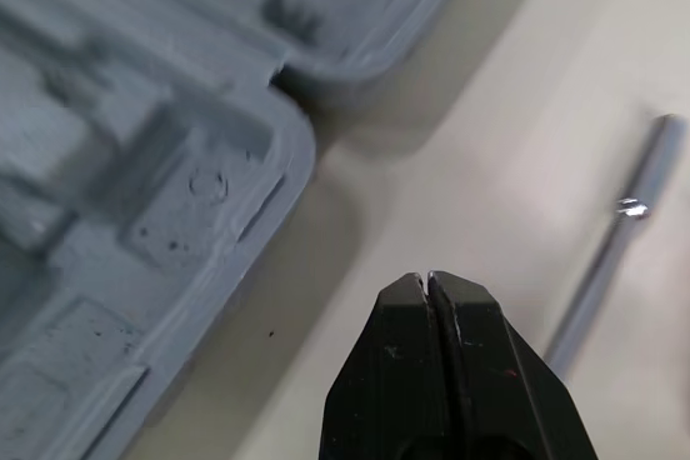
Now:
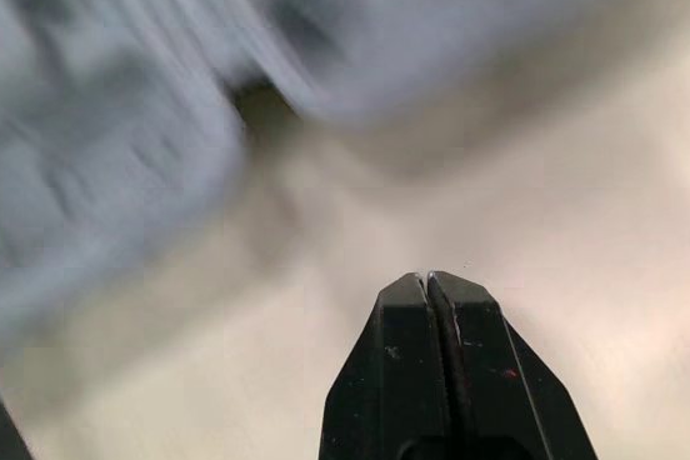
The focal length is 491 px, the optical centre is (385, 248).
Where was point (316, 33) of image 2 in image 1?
moved
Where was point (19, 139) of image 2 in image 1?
moved
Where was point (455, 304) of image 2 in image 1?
on the gripper
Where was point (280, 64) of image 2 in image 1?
moved
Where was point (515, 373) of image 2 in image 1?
on the gripper
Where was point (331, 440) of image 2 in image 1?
on the gripper
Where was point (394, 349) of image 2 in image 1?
on the gripper
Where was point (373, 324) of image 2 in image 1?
on the gripper
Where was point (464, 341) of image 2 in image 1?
on the gripper
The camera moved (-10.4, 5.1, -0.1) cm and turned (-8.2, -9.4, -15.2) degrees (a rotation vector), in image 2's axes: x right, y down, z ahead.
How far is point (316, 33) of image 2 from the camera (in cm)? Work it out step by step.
Same point in image 1: it moved, so can't triangulate
Depth by eye ≈ 9.3 cm
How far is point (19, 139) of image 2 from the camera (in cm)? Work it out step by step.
Same point in image 1: it moved, so can't triangulate
Depth by eye ≈ 9.4 cm
